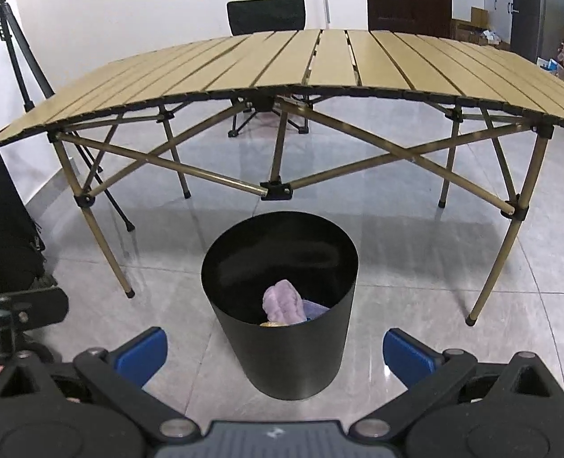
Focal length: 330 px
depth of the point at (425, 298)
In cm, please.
around 70.6 cm

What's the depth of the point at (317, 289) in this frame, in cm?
around 60.5 cm

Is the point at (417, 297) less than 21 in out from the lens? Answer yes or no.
no

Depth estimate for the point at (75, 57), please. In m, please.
around 1.952 m

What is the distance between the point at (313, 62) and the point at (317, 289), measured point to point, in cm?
around 39.2 cm

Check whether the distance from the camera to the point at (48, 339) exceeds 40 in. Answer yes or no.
no

